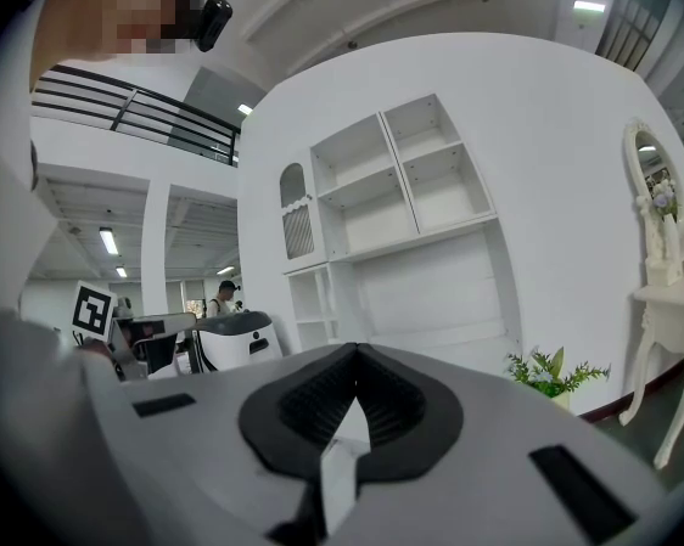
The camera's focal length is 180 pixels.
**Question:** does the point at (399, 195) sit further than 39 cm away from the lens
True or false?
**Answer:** True

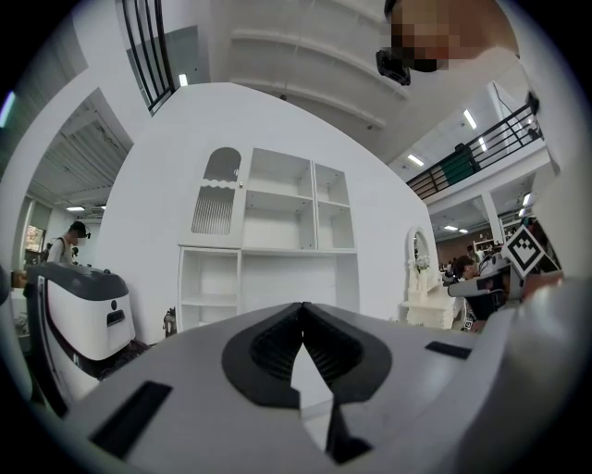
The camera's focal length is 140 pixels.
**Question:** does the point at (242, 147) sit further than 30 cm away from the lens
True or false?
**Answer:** True

